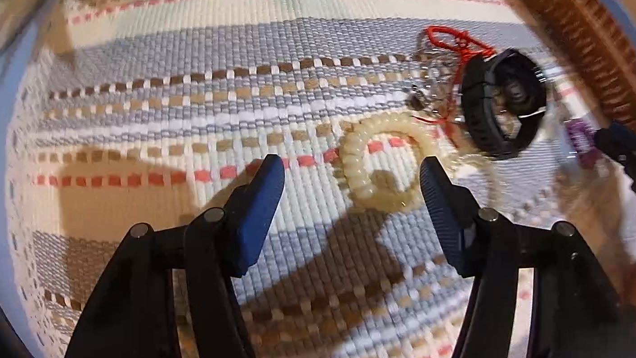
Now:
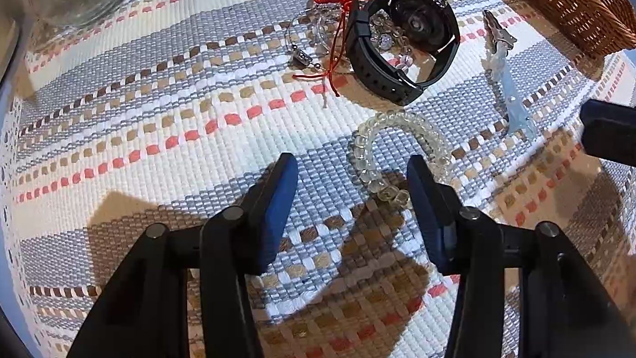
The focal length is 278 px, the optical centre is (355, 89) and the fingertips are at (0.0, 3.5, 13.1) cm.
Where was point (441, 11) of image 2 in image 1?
[537, 83]
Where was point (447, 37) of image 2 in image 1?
[535, 107]
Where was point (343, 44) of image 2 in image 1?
[457, 94]
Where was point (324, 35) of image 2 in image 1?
[437, 79]
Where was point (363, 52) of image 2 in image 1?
[485, 111]
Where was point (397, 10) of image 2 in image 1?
[501, 72]
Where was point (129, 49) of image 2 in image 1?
[216, 35]
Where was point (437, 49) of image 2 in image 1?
[523, 114]
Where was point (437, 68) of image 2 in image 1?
[523, 132]
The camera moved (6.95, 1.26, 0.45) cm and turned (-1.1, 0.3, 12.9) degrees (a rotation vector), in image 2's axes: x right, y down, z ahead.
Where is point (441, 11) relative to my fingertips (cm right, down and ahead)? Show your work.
In image 1: (537, 83)
Lens distortion: too large to triangulate
Depth ≈ 15.2 cm
Right of the camera ≈ 5.0 cm
Down from the camera ≈ -4.6 cm
From the fingertips = (right, down, depth) - fingertips = (5.0, -4.6, 15.2) - (0.0, 3.5, 13.1) = (5.0, -8.1, 2.1) cm
Would closing now pinch that exact spot? no
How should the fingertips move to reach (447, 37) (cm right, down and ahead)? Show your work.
In image 1: (535, 107)
Lens distortion: too large to triangulate
Depth ≈ 15.8 cm
Right of the camera ≈ 5.5 cm
Down from the camera ≈ -3.1 cm
From the fingertips = (right, down, depth) - fingertips = (5.5, -3.1, 15.8) - (0.0, 3.5, 13.1) = (5.5, -6.6, 2.7) cm
Would closing now pinch that exact spot? no
